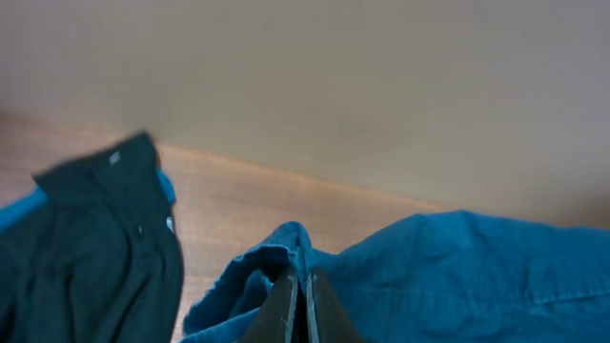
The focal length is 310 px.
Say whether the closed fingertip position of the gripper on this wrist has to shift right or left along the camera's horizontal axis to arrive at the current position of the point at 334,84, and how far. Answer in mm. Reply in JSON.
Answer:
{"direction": "right", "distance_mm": 45}

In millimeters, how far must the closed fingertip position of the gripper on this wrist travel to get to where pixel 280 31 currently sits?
397

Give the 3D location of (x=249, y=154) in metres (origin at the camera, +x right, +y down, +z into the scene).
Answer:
(-0.111, -0.034, 0.610)

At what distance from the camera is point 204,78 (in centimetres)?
48.1

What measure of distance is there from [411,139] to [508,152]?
7.46 inches

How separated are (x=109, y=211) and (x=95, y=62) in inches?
9.00

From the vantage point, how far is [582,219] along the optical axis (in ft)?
2.385

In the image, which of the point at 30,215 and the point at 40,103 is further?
the point at 40,103

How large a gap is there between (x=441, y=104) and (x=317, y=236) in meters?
0.305

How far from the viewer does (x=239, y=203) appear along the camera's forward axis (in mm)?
556

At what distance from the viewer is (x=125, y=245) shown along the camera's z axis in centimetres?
42.5

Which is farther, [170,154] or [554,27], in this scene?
[170,154]

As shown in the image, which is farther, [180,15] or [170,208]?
[170,208]

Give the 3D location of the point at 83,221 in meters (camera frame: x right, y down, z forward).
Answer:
(-0.311, 0.069, 0.429)

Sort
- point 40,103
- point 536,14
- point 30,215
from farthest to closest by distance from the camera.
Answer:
point 40,103
point 30,215
point 536,14

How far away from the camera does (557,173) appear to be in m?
0.610

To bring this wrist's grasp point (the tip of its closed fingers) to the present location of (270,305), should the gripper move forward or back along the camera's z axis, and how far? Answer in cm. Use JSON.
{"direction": "back", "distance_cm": 2.7}

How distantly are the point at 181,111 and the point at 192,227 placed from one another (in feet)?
0.654

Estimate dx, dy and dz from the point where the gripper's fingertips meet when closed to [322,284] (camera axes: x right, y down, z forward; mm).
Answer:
(5, -5, -16)

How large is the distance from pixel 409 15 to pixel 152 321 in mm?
509

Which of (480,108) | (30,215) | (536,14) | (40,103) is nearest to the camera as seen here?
(536,14)

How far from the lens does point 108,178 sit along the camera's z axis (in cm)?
49.3

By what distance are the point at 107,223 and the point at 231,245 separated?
17.9 cm

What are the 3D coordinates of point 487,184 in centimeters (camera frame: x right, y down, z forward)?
(38.2, 2.6, 64.6)

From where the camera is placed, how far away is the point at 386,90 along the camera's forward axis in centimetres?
48.4

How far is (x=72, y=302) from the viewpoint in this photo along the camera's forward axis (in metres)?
0.360

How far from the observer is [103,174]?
495 millimetres
